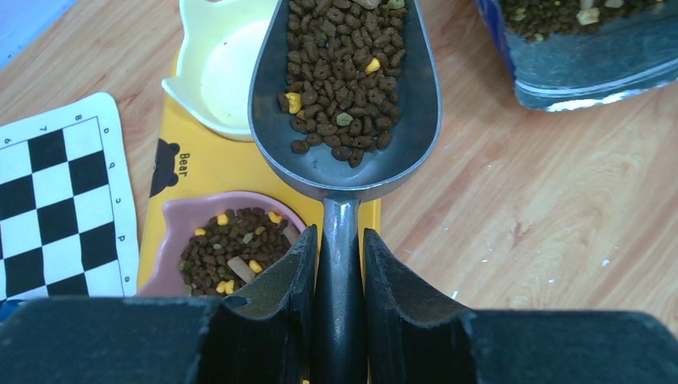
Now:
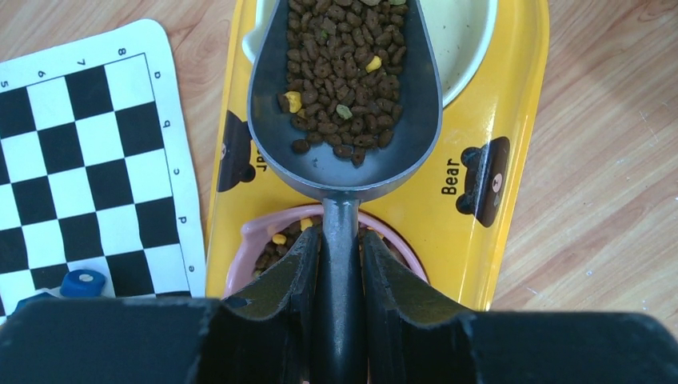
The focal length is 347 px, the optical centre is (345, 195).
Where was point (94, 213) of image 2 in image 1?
[40, 247]
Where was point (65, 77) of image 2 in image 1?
[27, 141]
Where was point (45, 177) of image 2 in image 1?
out of view
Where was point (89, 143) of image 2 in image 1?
[42, 189]
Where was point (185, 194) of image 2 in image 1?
[125, 217]
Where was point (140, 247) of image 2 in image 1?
[81, 271]
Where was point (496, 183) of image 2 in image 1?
hidden
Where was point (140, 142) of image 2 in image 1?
[88, 182]
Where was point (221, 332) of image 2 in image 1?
on the gripper
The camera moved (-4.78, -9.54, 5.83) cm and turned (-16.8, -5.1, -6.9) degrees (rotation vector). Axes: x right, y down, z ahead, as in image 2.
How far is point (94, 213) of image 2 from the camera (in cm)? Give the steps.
In image 1: (40, 247)
Lens distortion: small
Corrected for the turn = (40, 247) rotated by (16.8, 5.1, 6.9) degrees = (89, 111)
Shift in y = 111 - 213 = -102 px
Pixels from centre = 111 - 195 = -84 px
Depth = (focal length · move down - pixels from centre · move ahead) / shift = (347 · (-9.54) - (-84) · 5.83) / (-102) = (-3310.38 - (-489.72)) / (-102) = -2820.66 / (-102) = 27.7 cm
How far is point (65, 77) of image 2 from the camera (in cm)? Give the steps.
In image 1: (27, 141)
Lens distortion: small
Corrected for the turn = (27, 141) rotated by (16.8, 5.1, 6.9) degrees = (65, -2)
Shift in y = -2 - 77 = -79 px
Pixels from centre = -2 - 195 = -197 px
Depth = (focal length · move down - pixels from centre · move ahead) / shift = (347 · (-9.54) - (-197) · 5.83) / (-79) = (-3310.38 - (-1148.51)) / (-79) = -2161.87 / (-79) = 27.4 cm
